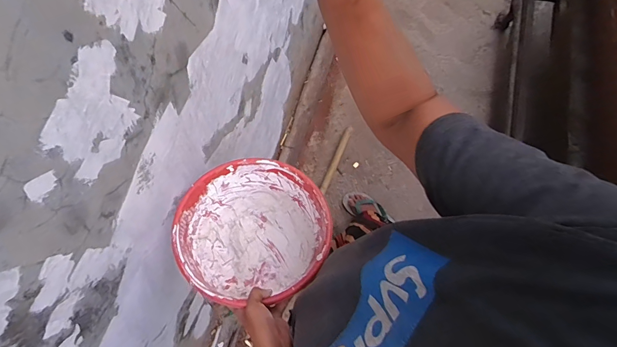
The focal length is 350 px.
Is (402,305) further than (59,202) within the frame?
No

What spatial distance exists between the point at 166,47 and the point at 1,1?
8.87 inches

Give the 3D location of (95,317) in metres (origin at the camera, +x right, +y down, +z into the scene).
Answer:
(-0.304, 0.205, 0.504)

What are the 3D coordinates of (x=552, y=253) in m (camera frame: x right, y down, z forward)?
(0.141, 0.046, 0.205)

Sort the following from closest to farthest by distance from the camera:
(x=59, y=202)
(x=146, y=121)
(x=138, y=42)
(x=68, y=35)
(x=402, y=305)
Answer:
(x=402, y=305)
(x=68, y=35)
(x=59, y=202)
(x=138, y=42)
(x=146, y=121)

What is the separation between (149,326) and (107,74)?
1.798ft

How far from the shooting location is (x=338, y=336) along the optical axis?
326mm

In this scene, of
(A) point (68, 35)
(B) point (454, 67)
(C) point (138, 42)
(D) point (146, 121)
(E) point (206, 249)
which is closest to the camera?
(A) point (68, 35)

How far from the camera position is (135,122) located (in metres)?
0.453

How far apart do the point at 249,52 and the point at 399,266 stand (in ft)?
2.074

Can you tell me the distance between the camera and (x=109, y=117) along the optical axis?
40.3cm

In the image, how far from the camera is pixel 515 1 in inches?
60.49

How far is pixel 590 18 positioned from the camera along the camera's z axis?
3.292 feet

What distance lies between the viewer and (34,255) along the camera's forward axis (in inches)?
14.13

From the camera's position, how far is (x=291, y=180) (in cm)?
67.0

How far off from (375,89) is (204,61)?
35.7cm

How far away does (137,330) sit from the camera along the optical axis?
66.9 cm

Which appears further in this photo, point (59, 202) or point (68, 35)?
point (59, 202)

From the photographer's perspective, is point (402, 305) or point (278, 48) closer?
point (402, 305)

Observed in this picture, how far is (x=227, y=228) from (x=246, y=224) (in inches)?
1.62

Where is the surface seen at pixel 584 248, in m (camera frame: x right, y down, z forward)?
(0.151, 0.041, 0.194)

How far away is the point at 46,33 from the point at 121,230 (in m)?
0.288

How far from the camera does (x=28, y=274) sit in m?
0.359
